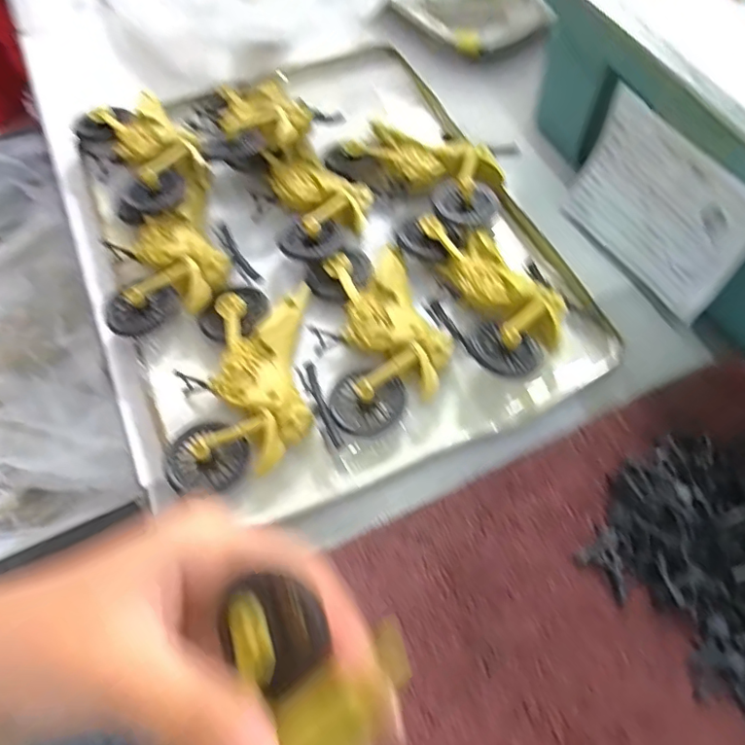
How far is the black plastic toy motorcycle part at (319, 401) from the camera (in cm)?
26.5
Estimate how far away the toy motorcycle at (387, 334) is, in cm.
28.4
